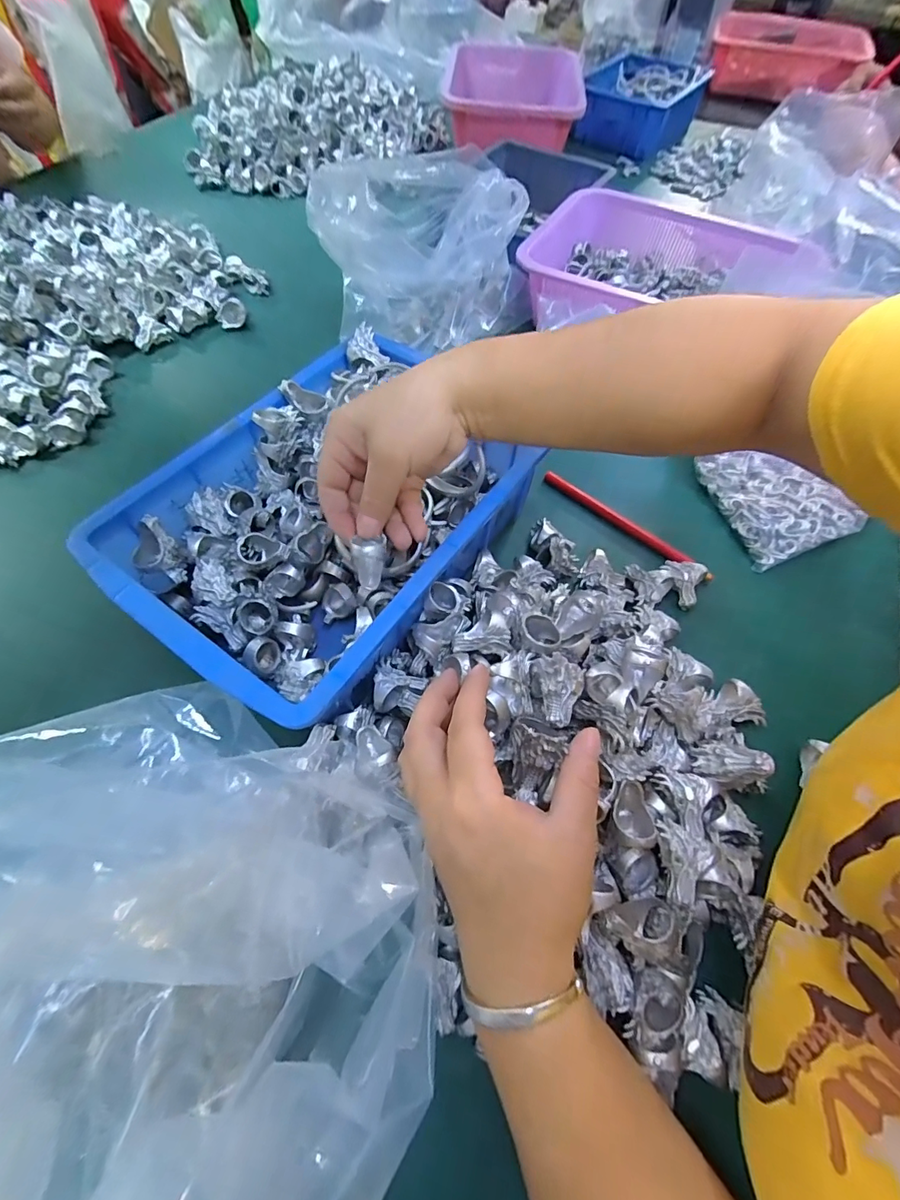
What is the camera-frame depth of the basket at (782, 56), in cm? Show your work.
Edge pixels: (713, 41), (872, 61)
Real size across the line of sight ≈ 29.9 cm
Apparent size = √((872 − 713)² + (61 − 41)²) = 160 px
Focal length ≈ 460 px
Depth = focal length × real size ÷ apparent size = 460 × 29.9 ÷ 160 = 86.0 cm
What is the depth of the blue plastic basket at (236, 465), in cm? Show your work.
Edge pixels: (539, 450), (288, 731)
Real size across the line of sight ≈ 29.2 cm
Apparent size = √((539 − 288)² + (731 − 450)²) = 377 px
Depth = focal length × real size ÷ apparent size = 460 × 29.2 ÷ 377 = 35.6 cm
